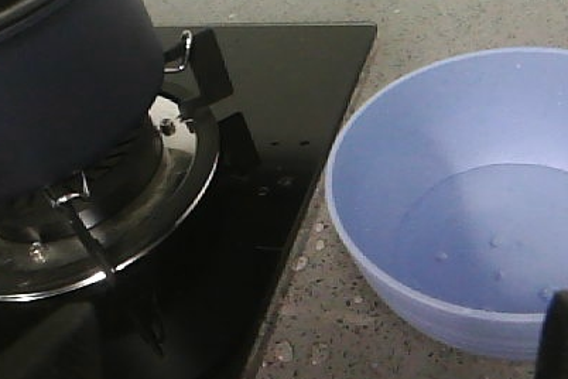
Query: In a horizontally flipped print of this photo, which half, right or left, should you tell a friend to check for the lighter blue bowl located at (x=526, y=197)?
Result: left
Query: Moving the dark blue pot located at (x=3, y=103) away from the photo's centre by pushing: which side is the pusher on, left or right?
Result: right
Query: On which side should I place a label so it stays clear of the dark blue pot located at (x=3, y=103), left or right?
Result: right
